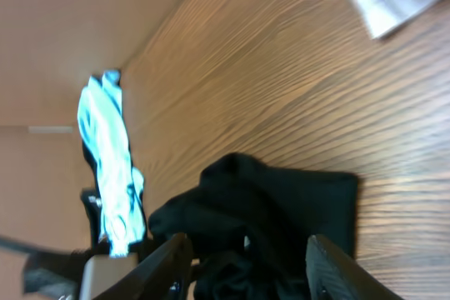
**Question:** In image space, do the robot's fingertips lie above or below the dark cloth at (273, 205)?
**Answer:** below

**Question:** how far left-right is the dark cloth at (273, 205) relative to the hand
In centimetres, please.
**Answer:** right: 2.9 cm

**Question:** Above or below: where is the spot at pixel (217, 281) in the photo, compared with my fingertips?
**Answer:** below

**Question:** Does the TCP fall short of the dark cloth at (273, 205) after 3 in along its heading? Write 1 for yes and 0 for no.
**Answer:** 1

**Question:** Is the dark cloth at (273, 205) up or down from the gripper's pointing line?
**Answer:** down

